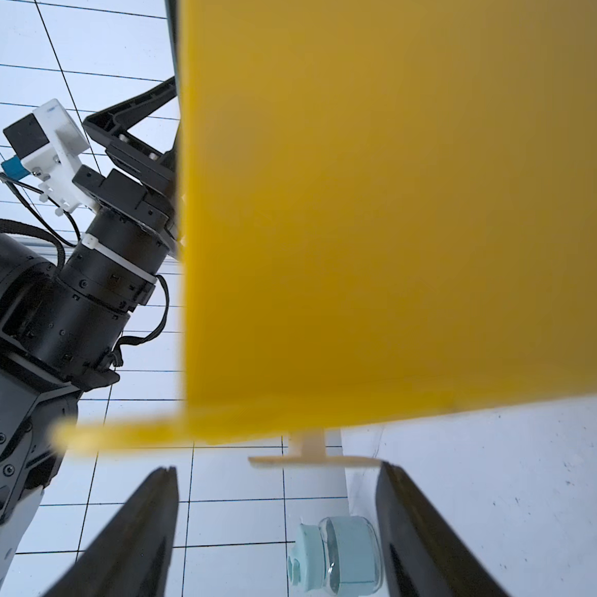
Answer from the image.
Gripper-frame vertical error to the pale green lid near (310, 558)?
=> In the tool frame, the vertical correction needed to align with the pale green lid near (310, 558) is 40.4 cm down.
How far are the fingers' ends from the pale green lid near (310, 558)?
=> The pale green lid near (310, 558) is 45.0 cm away.
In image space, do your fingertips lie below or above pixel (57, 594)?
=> In the picture, the fingertips are above pixel (57, 594).
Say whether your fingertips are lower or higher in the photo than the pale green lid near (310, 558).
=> The fingertips are higher in the photo.
